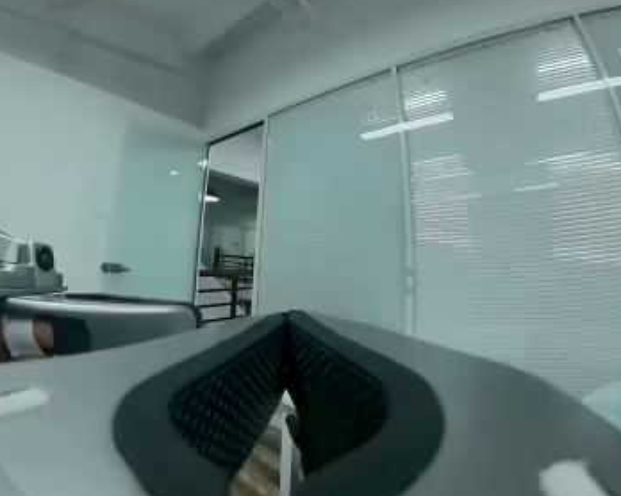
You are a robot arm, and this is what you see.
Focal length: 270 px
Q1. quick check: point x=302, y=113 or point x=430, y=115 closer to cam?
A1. Point x=430, y=115.

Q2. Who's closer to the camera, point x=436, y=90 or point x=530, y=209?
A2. Point x=530, y=209.

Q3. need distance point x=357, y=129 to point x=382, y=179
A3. ~0.48 meters.

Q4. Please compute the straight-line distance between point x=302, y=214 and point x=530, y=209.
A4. ~1.61 meters.

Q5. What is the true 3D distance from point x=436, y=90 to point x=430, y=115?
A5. ~0.20 meters.

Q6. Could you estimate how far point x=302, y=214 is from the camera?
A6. ~2.22 meters.

